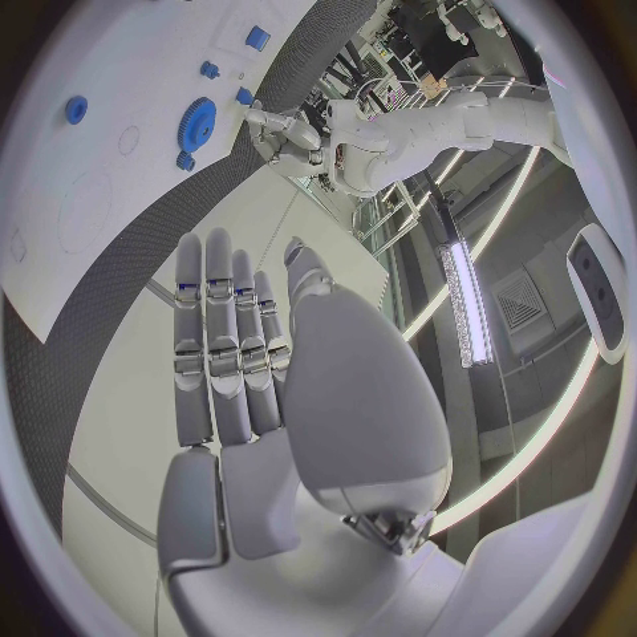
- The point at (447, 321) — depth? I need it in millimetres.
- 2051 millimetres
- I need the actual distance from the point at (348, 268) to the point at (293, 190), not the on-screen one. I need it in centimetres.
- 65 centimetres
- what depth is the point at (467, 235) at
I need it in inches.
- 91 inches
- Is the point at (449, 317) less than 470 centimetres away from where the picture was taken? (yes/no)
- yes
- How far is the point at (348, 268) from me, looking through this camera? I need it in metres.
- 1.39 metres
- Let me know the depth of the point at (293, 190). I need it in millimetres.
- 1249 millimetres
